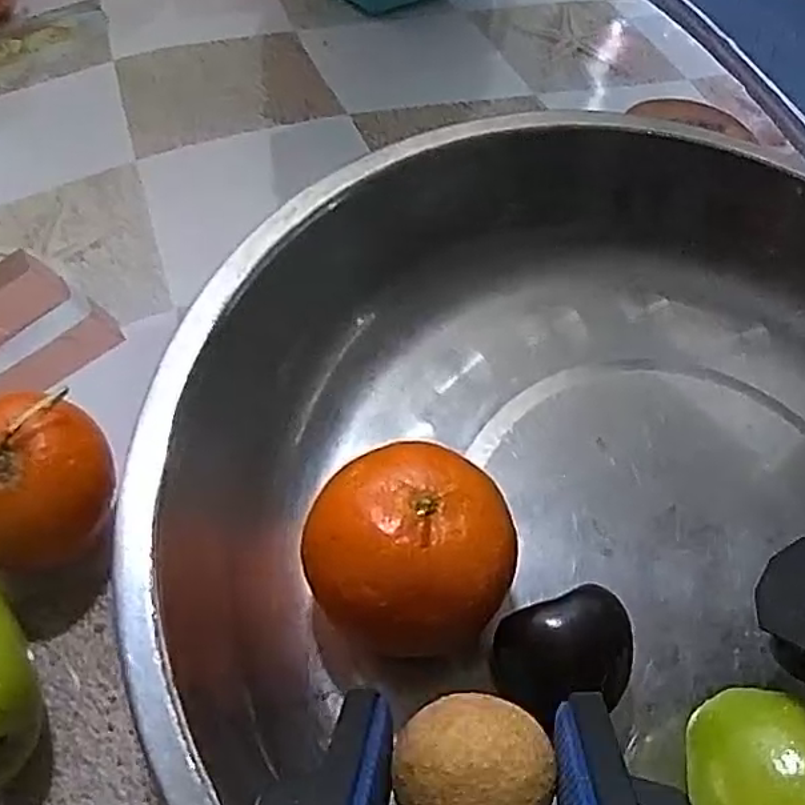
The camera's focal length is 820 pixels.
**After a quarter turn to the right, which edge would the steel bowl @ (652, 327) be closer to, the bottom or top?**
bottom

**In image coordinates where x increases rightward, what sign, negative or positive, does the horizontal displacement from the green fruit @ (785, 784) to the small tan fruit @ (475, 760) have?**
negative

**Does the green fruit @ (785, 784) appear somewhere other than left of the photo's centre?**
yes

